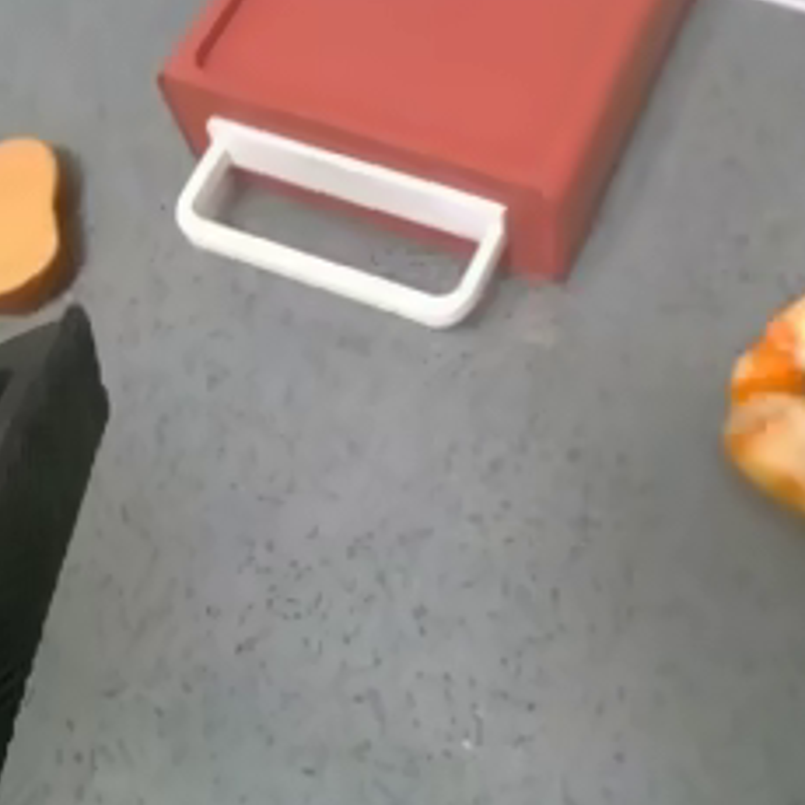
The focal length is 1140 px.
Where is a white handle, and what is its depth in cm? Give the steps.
Position in the image: (316, 169)
Edge pixels: (320, 285), (361, 162)
Apparent size = √((361 - 320)² + (285 - 162)²) = 130 px
Actual size ≈ 5.9 cm
Depth = focal length · actual size / apparent size = 1140 · 5.9 / 130 = 51.7 cm
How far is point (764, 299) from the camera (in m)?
0.522
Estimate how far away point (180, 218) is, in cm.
52.5
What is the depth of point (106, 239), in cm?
57.8
